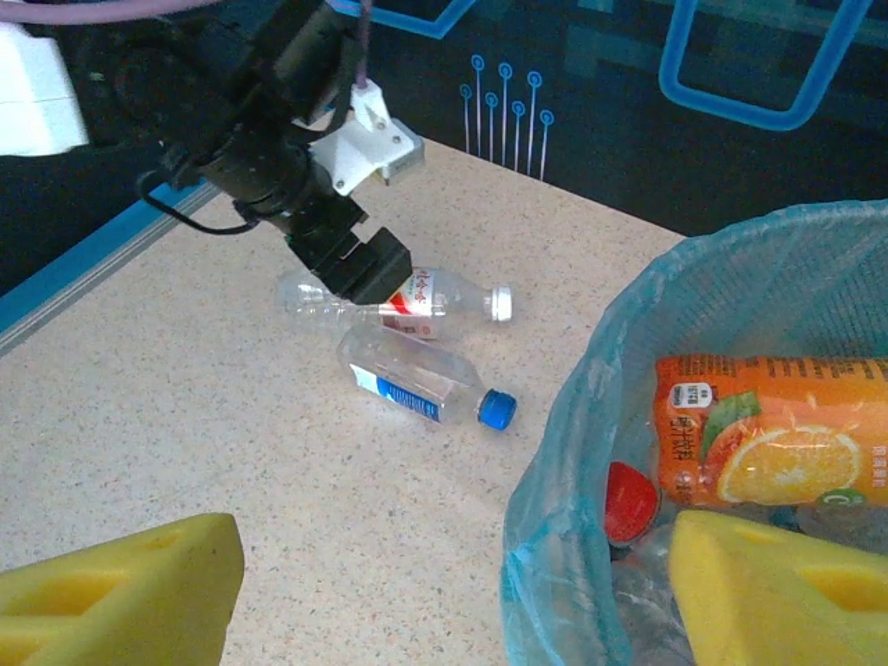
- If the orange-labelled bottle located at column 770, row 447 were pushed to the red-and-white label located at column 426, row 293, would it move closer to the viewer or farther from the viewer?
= farther
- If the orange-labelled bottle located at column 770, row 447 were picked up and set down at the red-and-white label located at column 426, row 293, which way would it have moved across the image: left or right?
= left
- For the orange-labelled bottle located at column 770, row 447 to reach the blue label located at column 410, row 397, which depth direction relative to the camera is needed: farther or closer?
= farther
